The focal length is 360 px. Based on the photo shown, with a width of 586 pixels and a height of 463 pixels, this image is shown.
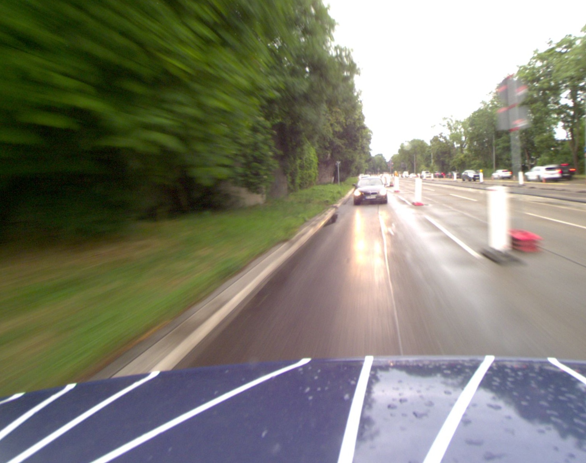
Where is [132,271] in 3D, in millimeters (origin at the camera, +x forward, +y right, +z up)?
(6090, -2266, -535)

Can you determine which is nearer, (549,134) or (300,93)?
(300,93)

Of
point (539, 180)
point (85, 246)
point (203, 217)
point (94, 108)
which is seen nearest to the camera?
point (94, 108)

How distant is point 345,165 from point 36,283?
39318 millimetres

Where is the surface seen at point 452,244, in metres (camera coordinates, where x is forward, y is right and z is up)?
(7.87, 3.74, -0.34)

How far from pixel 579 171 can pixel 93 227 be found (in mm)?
47183

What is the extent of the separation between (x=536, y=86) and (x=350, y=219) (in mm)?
41358

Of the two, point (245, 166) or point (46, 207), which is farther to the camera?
point (245, 166)

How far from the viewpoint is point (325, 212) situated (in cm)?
1498

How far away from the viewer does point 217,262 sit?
6.69 m

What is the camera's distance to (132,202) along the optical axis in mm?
6585

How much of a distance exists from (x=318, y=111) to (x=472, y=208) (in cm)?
817

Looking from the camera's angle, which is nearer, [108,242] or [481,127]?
[108,242]

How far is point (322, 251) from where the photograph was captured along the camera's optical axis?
801cm

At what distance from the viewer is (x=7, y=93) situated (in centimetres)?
359

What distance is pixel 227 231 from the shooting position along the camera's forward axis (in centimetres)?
899

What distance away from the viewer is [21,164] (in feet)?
17.2

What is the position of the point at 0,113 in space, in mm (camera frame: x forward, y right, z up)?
(3519, -2402, 1037)

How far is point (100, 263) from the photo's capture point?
248 inches

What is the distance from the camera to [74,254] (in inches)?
256

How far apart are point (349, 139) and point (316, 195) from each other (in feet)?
80.3

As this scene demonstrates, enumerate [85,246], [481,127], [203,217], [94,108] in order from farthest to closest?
1. [481,127]
2. [203,217]
3. [85,246]
4. [94,108]

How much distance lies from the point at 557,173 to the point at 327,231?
105 ft
